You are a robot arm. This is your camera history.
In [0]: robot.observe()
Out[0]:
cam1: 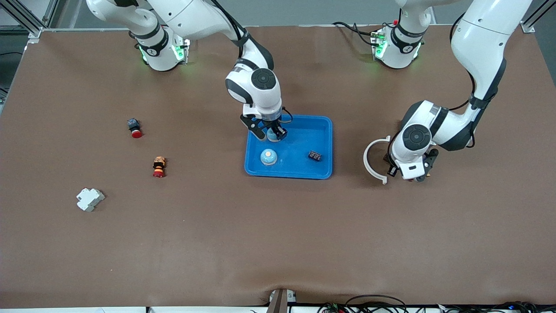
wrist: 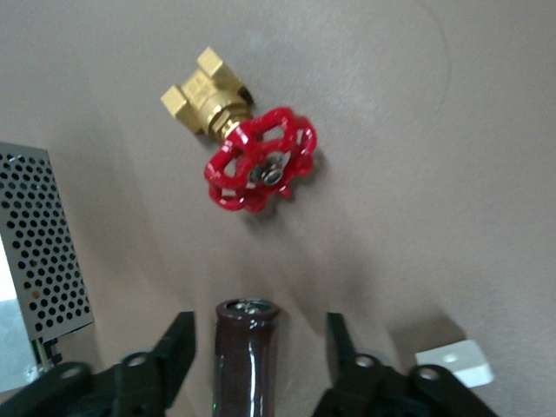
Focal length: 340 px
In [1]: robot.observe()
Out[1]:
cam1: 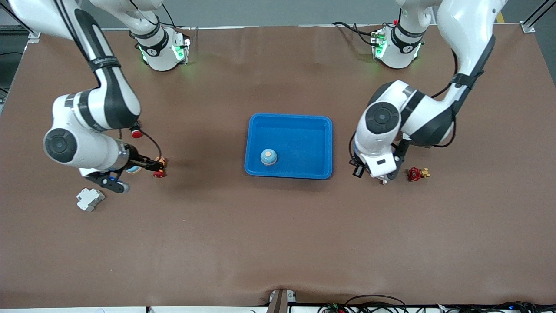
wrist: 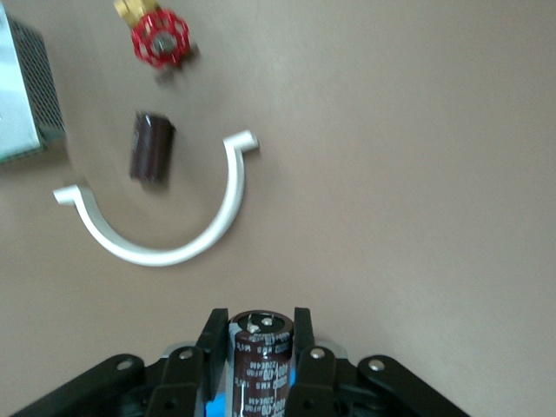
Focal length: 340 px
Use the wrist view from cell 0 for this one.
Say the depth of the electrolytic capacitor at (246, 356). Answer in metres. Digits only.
0.14

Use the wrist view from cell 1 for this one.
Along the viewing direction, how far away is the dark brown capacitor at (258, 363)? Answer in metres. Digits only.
0.13

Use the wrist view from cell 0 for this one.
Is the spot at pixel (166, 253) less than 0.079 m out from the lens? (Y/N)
N

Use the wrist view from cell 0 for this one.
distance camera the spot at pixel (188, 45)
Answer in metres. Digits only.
0.18

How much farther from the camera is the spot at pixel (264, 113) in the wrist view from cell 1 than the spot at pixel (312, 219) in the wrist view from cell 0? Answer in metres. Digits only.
0.15

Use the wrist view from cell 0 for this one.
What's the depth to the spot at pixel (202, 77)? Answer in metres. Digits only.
0.15

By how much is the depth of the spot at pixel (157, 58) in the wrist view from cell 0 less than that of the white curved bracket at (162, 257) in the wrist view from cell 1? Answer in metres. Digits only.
0.13

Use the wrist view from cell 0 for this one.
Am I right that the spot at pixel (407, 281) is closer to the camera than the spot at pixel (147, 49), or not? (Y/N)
Y

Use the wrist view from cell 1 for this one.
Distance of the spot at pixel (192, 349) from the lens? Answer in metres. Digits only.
0.12

